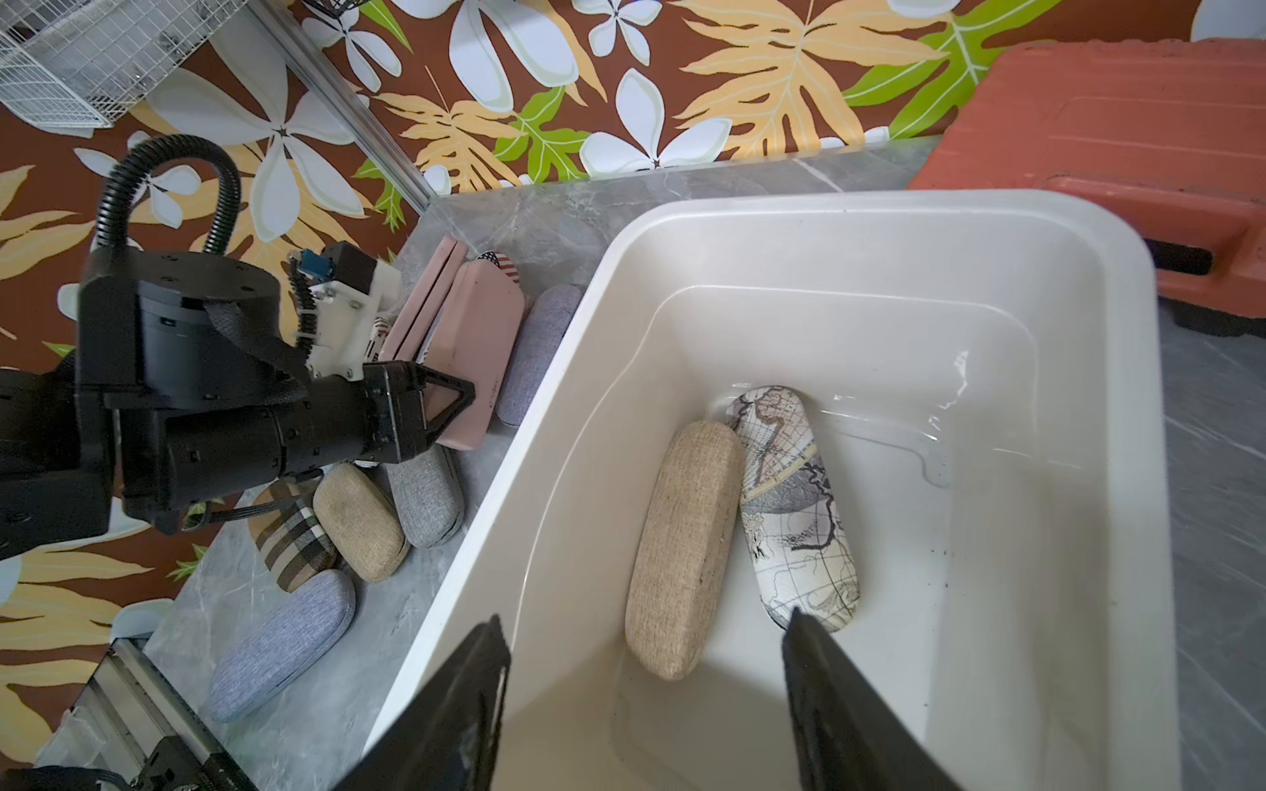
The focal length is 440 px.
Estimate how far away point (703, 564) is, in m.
0.279
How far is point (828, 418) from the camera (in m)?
0.341
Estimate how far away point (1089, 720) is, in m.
0.121
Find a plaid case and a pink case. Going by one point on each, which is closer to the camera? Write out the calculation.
Plaid case: at (292, 542), depth ≈ 46.2 cm
Pink case: at (477, 325), depth ≈ 41.9 cm
Comparison: 41.9 < 46.2
Closer to the camera: pink case
